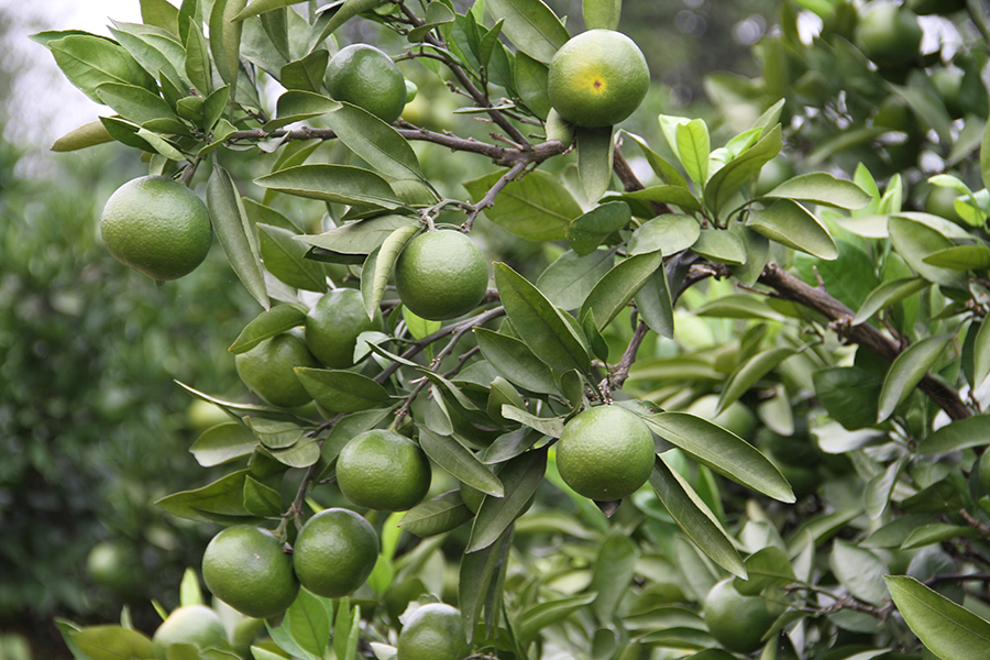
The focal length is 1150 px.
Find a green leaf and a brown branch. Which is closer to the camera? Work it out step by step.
Green leaf: pixel (722, 452), depth ≈ 60.3 cm
Brown branch: pixel (855, 333), depth ≈ 80.5 cm
Compare the depths: 60.3 < 80.5
Closer: green leaf
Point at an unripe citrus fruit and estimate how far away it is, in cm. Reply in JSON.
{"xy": [156, 227], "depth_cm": 61.2}
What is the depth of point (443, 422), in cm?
62.4
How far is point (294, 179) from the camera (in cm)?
60.7
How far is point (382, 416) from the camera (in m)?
0.671
